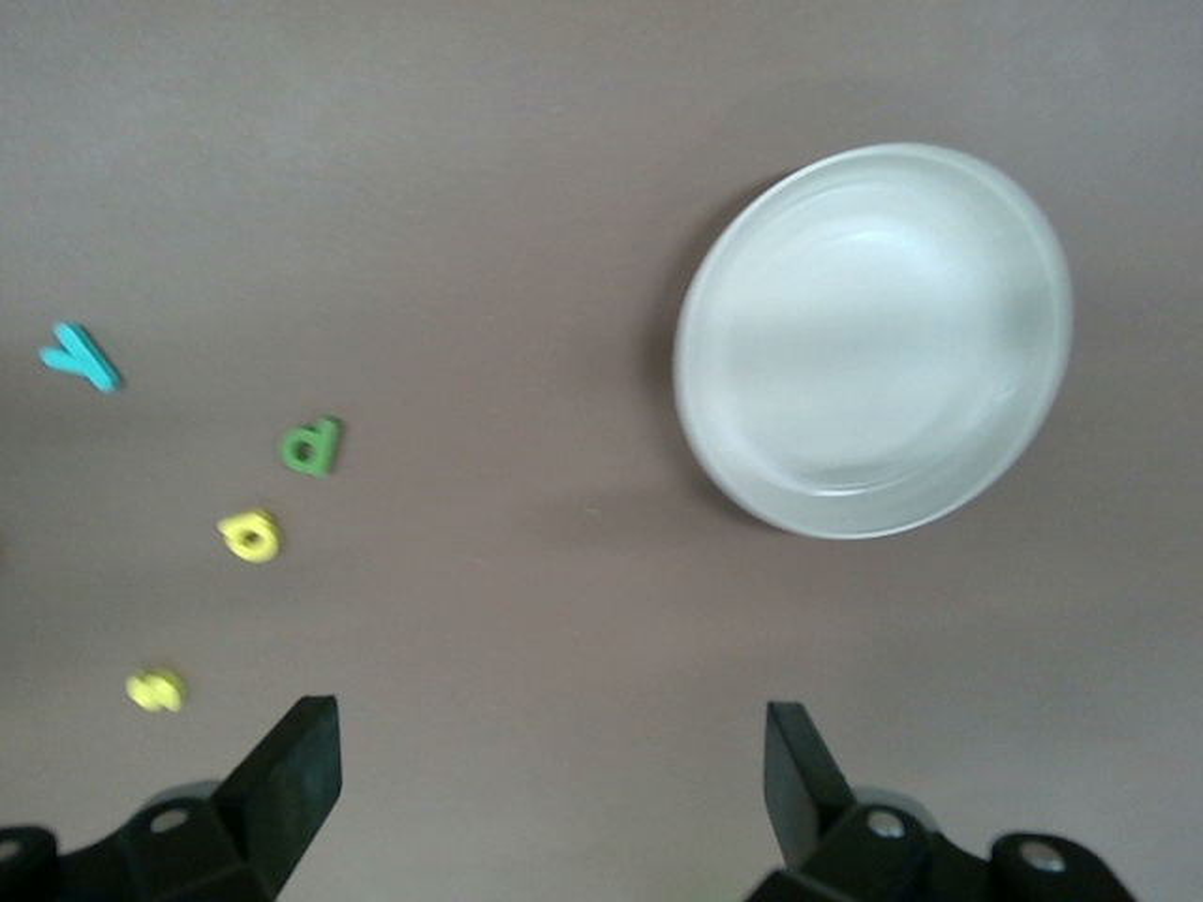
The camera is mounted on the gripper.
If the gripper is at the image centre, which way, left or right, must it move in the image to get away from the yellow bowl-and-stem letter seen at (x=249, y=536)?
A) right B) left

A

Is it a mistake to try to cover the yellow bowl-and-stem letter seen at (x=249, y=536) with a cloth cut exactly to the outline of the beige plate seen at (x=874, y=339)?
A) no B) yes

A

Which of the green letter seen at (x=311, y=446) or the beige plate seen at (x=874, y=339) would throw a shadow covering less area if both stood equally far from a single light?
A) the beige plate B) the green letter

B

